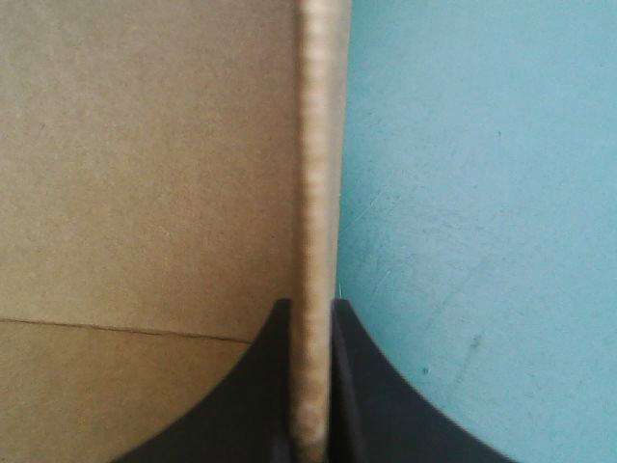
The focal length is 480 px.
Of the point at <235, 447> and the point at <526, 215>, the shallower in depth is the point at <235, 447>.
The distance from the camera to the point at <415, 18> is 359mm.
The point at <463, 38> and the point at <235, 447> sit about 353mm from each other.
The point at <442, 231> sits 331mm from the camera.
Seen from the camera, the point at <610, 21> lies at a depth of 344mm.
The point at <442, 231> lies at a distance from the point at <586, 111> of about 131mm.
